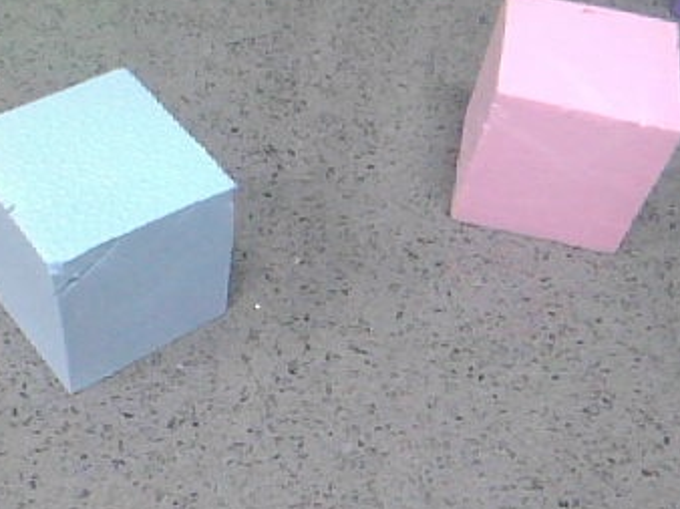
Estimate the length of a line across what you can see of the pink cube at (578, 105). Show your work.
Physical size ≈ 8.2 cm
Edge pixels: (550, 239), (599, 7)
Size in the image = sqrt((599 - 550)^2 + (239 - 7)^2) = 237 px
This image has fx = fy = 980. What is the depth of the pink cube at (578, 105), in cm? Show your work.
Distance from the camera = focal length * physical size / size in the image = 980 * 8.2 / 237 = 33.9 cm
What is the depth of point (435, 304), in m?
0.34
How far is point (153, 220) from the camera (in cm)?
27.1
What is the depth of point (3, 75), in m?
0.39
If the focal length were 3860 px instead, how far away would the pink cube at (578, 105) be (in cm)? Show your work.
Distance from the camera = focal length * physical size / size in the image = 3860 * 8.2 / 237 = 133.6 cm
